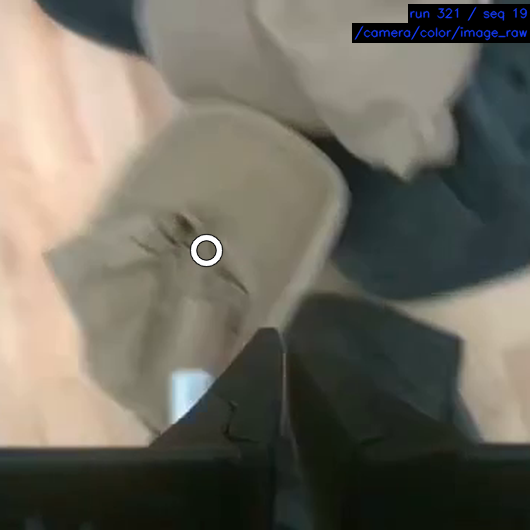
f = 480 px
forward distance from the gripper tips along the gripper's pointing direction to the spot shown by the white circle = 7.9 inches
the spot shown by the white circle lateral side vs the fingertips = left
